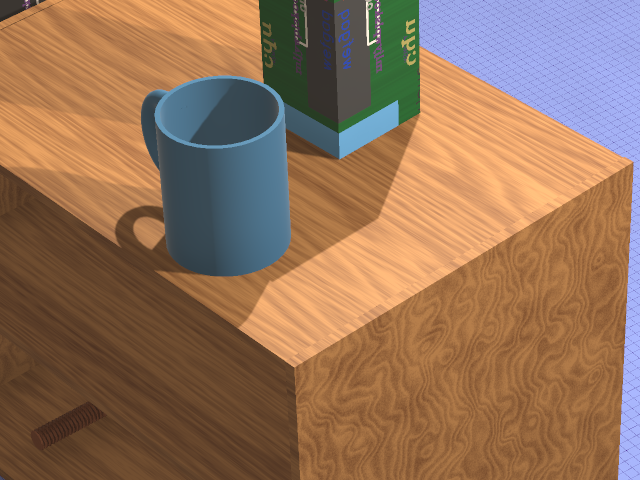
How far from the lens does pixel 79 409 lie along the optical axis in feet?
5.850

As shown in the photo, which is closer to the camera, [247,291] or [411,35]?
[247,291]

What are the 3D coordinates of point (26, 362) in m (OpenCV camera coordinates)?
(-0.216, 0.090, 1.848)

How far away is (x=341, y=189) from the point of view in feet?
5.012

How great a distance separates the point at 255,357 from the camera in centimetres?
163.0

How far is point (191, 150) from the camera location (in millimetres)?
1412

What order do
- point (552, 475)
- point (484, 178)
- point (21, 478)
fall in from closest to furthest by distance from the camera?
point (484, 178) → point (552, 475) → point (21, 478)

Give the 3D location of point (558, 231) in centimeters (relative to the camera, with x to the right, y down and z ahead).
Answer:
(14.4, -0.5, 151.6)

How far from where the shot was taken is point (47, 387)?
183.7cm

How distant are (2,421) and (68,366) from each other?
197 millimetres

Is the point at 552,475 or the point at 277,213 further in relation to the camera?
the point at 552,475

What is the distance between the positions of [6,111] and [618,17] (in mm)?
782

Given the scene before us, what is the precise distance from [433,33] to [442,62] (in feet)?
1.918

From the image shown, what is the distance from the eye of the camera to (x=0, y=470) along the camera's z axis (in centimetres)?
177.0

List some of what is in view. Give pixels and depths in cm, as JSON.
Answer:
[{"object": "mug", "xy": [221, 184], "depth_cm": 142.3}]

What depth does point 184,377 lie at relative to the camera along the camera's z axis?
5.302ft

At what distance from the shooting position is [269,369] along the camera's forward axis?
1.620 m

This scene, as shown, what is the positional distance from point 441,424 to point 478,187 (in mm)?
145
